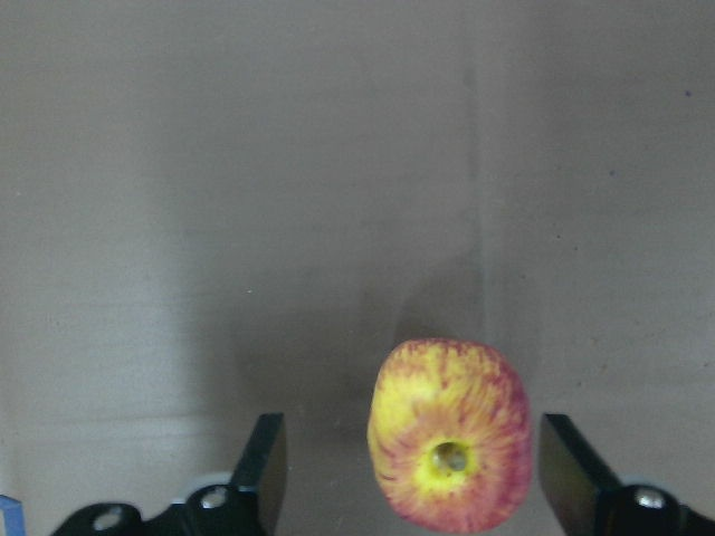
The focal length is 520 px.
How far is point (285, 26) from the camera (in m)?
0.23
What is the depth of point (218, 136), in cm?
23.5
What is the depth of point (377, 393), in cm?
18.9
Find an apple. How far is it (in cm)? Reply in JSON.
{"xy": [450, 421], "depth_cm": 17.2}
